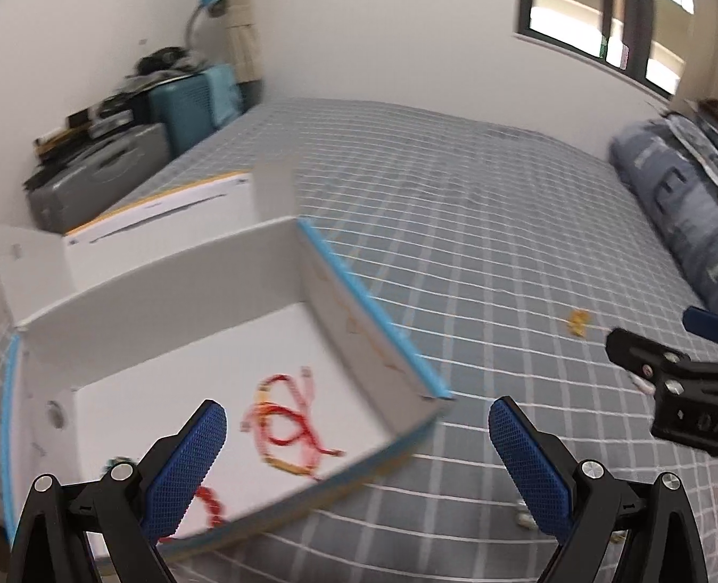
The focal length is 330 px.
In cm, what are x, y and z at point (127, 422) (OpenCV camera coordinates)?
(-24.2, 13.1, 25.8)

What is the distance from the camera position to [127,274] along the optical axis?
0.813 ft

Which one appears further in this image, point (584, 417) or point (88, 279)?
point (88, 279)

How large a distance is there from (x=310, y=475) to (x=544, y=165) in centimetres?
102.3

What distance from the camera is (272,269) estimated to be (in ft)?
1.118

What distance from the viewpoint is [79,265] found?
380 mm

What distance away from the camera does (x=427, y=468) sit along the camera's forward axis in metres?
0.255

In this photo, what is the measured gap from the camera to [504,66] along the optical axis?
87.0 centimetres

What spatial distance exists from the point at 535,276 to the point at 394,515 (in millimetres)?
416

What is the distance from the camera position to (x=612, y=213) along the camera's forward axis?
0.713 m

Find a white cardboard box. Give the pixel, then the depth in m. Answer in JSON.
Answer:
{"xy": [172, 263], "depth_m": 0.271}

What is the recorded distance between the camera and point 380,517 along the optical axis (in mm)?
222

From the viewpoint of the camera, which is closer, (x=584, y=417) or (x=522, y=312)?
(x=584, y=417)

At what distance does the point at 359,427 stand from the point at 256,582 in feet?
0.566

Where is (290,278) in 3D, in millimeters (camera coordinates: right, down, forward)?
(-76, -15, 362)

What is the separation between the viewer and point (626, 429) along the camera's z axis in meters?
0.265

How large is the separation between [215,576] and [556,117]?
143.5cm

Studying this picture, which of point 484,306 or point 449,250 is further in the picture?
point 449,250
